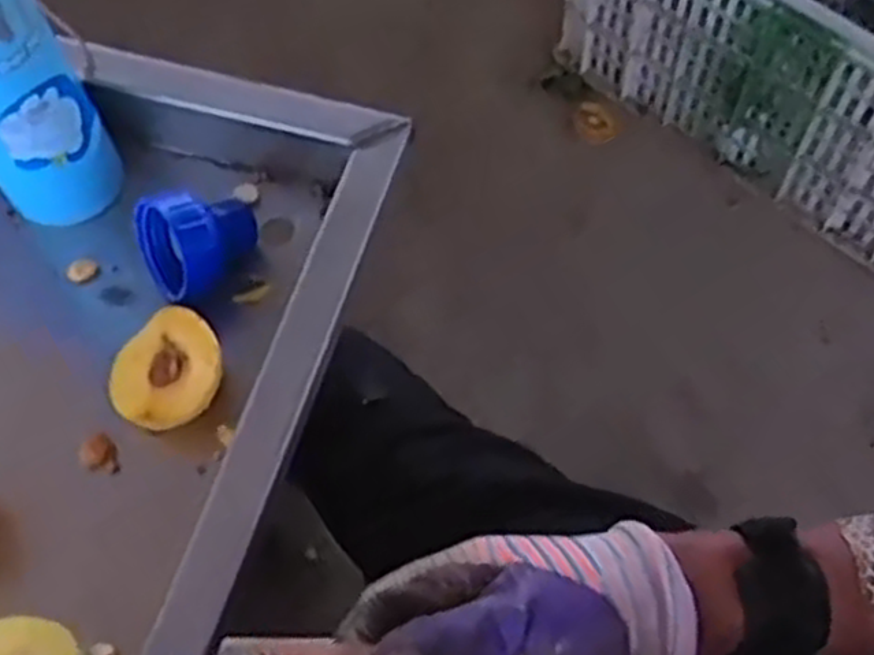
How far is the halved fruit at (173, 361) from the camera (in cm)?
52.0
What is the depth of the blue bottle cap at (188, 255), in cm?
54.9
